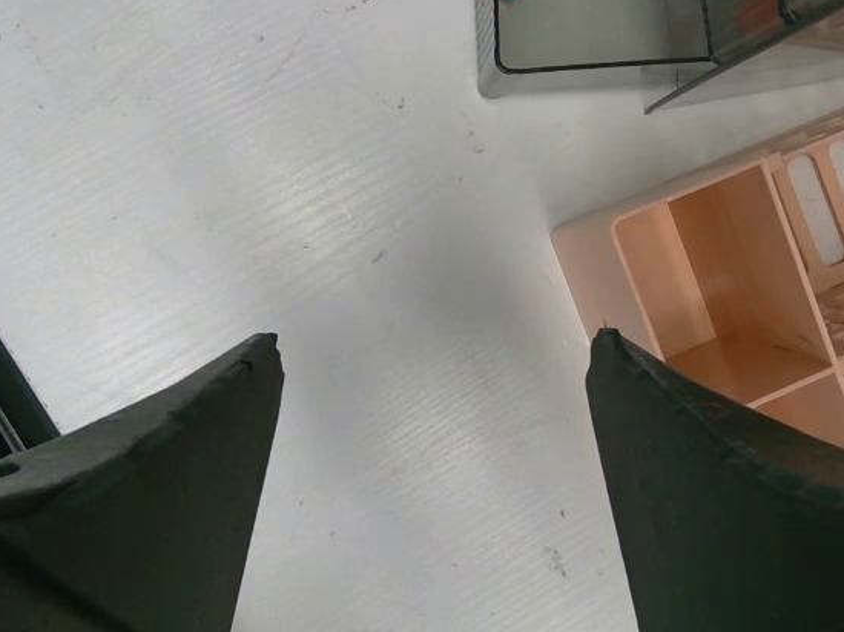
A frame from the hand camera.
| the peach file rack at pixel <740, 278> offset left or right of the gripper (cm) | 13.1 right |
| camera-to-peach file rack at pixel <740, 278> distance (cm) | 28.6 |
